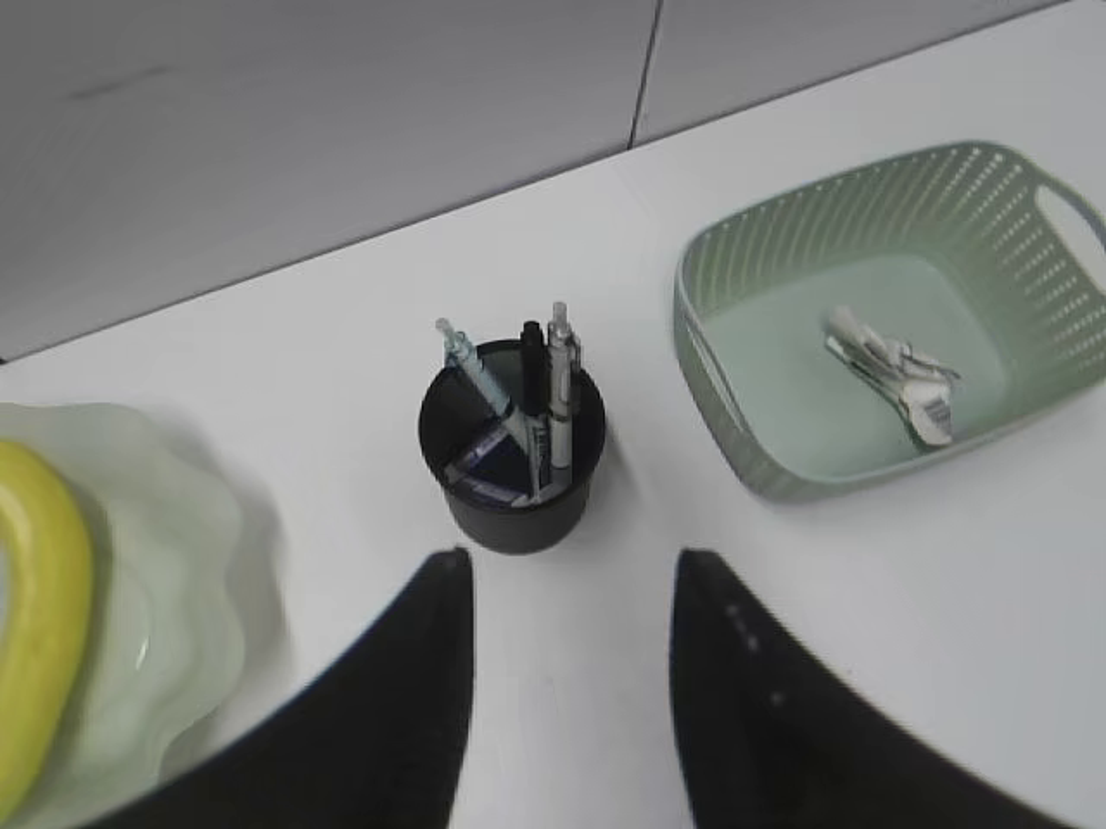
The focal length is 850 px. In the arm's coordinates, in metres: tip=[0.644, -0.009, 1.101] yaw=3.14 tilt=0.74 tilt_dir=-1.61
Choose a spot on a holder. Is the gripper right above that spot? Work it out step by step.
Holder: pixel (514, 517)
Going straight down, the gripper lands at: (537, 683)
Error right in the picture ≈ -0.012 m
Error up in the picture ≈ 0.065 m
Picture right, in the arm's axes = (cos(yaw), sin(yaw)) = (cos(3.14), sin(3.14)) = (-1.000, 0.002)
Picture up, in the arm's axes = (-sin(yaw), cos(yaw)) = (-0.002, -1.000)
Move = error right × picture right + error up × picture up = -0.012 × (-1.000, 0.002) + 0.065 × (-0.002, -1.000) = (0.012, -0.065) m
Target = tip + move = (0.644, -0.009) + (0.012, -0.065) = (0.656, -0.074) m
Length of the move = √(0.012² + (-0.065)²) = 0.066 m
Lined up (within 0.02 m)? 0.066 ≥ 0.02, so no
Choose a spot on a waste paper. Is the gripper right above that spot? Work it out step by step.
Waste paper: pixel (890, 363)
Going straight down, the gripper lands at: (537, 683)
Error right in the picture ≈ 0.194 m
Error up in the picture ≈ 0.170 m
Picture right, in the arm's axes = (cos(yaw), sin(yaw)) = (cos(3.14), sin(3.14)) = (-1.000, 0.002)
Picture up, in the arm's axes = (-sin(yaw), cos(yaw)) = (-0.002, -1.000)
Move = error right × picture right + error up × picture up = 0.194 × (-1.000, 0.002) + 0.170 × (-0.002, -1.000) = (-0.194, -0.170) m
Target = tip + move = (0.644, -0.009) + (-0.194, -0.170) = (0.450, -0.179) m
Length of the move = √((-0.194)² + (-0.170)²) = 0.258 m
Lined up (within 0.02 m)? 0.258 ≥ 0.02, so no
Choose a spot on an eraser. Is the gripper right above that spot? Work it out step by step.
Eraser: pixel (493, 467)
Going straight down, the gripper lands at: (537, 683)
Error right in the picture ≈ -0.023 m
Error up in the picture ≈ 0.091 m
Picture right, in the arm's axes = (cos(yaw), sin(yaw)) = (cos(3.14), sin(3.14)) = (-1.000, 0.002)
Picture up, in the arm's axes = (-sin(yaw), cos(yaw)) = (-0.002, -1.000)
Move = error right × picture right + error up × picture up = -0.023 × (-1.000, 0.002) + 0.091 × (-0.002, -1.000) = (0.023, -0.091) m
Target = tip + move = (0.644, -0.009) + (0.023, -0.091) = (0.667, -0.100) m
Length of the move = √(0.023² + (-0.091)²) = 0.094 m
Lined up (within 0.02 m)? 0.094 ≥ 0.02, so no
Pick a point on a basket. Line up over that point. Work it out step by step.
Basket: pixel (1037, 225)
Going straight down, the gripper lands at: (537, 683)
Error right in the picture ≈ 0.257 m
Error up in the picture ≈ 0.227 m
Picture right, in the arm's axes = (cos(yaw), sin(yaw)) = (cos(3.14), sin(3.14)) = (-1.000, 0.002)
Picture up, in the arm's axes = (-sin(yaw), cos(yaw)) = (-0.002, -1.000)
Move = error right × picture right + error up × picture up = 0.257 × (-1.000, 0.002) + 0.227 × (-0.002, -1.000) = (-0.257, -0.226) m
Target = tip + move = (0.644, -0.009) + (-0.257, -0.226) = (0.387, -0.235) m
Length of the move = √((-0.257)² + (-0.226)²) = 0.342 m
Lined up already (within 0.02 m)? 0.342 ≥ 0.02, so no
